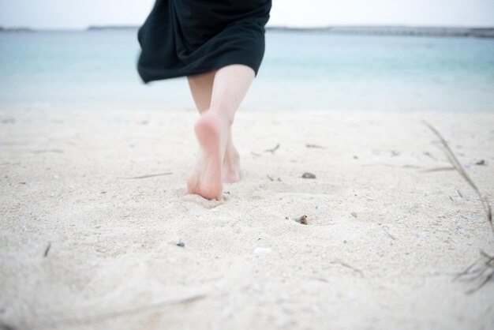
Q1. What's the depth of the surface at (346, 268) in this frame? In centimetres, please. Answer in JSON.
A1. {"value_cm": 87.0}

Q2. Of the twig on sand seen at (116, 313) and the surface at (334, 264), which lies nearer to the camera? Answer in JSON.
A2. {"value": "twig on sand seen at (116, 313)"}

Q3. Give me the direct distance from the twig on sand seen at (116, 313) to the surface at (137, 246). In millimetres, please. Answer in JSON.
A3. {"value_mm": 194}

